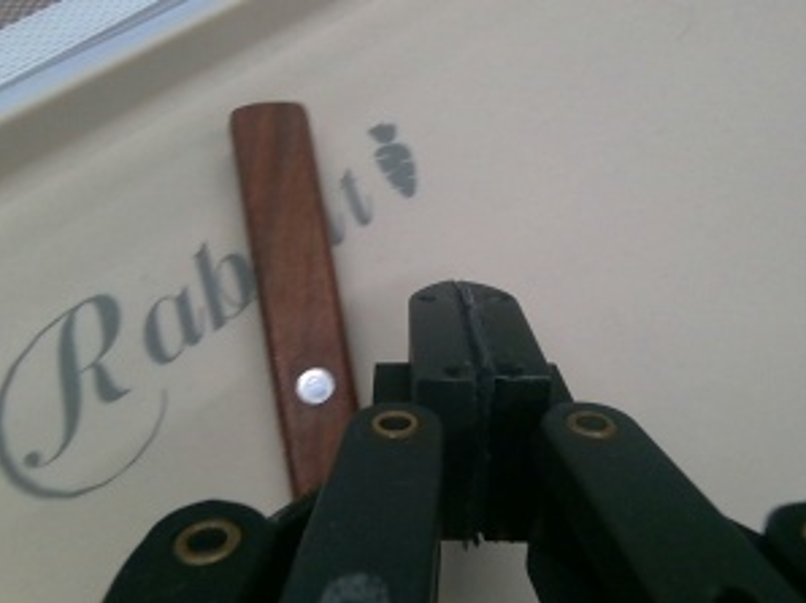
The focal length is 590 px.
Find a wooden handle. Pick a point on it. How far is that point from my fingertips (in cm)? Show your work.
Where the fingertips would meet: pixel (450, 335), depth ≈ 11.2 cm
Wooden handle: pixel (298, 304), depth ≈ 10.9 cm
Forward = object depth - fingertip depth = 10.9 - 11.2 = -0.3 cm
Right of the fingertips ≈ -2.8 cm
Down from the fingertips ≈ -0.6 cm
Total distance = sqrt(forward^2 + right^2 + down^2) = sqrt((-0.3)^2 + (-2.8)^2 + (-0.6)^2) = 2.9 cm
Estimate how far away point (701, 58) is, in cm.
15.7
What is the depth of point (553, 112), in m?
0.14
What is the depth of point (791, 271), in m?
0.14
